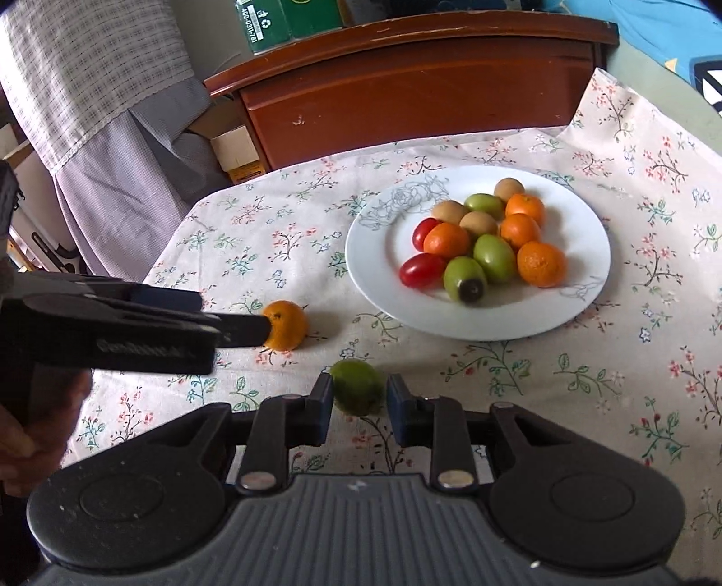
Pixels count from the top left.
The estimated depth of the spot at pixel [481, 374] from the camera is 177 mm.
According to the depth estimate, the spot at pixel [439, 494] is 54 mm from the camera.
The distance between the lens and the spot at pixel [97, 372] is 262 mm.
